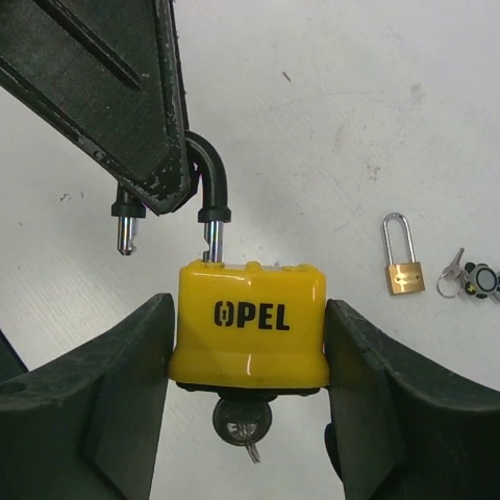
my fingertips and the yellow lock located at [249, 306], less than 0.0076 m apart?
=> no
